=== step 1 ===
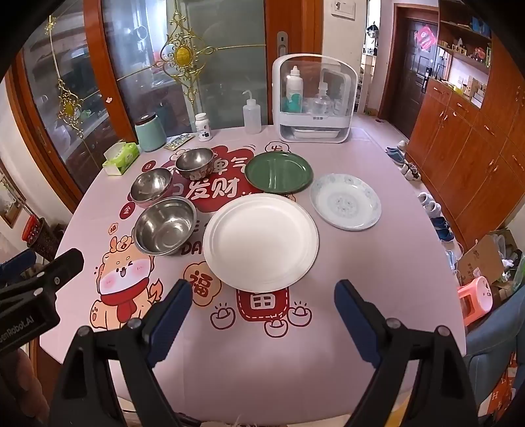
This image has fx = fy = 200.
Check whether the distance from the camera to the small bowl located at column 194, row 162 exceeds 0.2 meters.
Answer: yep
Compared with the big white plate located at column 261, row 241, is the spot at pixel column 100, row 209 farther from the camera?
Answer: yep
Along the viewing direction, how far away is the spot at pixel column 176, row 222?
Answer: Approximately 0.440 meters.
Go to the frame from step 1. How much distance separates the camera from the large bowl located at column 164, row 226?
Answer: Around 0.431 meters.
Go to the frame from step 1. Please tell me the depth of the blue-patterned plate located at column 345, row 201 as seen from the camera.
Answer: Estimated at 0.456 meters.
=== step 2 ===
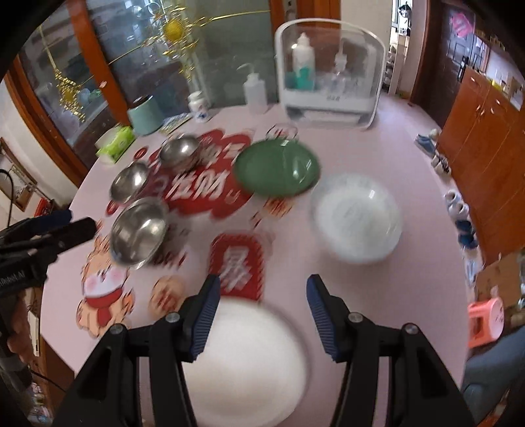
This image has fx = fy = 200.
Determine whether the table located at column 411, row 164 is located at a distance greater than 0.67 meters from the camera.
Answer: nope
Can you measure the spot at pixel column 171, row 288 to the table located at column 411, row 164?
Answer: 0.605 meters or so.
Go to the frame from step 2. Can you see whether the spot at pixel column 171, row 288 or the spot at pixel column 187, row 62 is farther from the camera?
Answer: The spot at pixel column 187, row 62 is farther.
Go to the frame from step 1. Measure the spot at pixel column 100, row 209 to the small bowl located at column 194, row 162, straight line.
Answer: It comes to 0.355 meters.
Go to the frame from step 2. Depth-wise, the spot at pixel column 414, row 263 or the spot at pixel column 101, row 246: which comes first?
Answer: The spot at pixel column 414, row 263, by the look of it.
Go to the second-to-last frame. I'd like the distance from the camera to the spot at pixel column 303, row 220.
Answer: Roughly 0.425 meters.
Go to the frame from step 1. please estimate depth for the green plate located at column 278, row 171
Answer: Roughly 0.527 meters.
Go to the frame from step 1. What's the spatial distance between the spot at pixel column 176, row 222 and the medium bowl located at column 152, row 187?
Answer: They're about 0.130 meters apart.
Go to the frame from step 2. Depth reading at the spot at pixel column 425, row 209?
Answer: It's about 0.333 meters away.
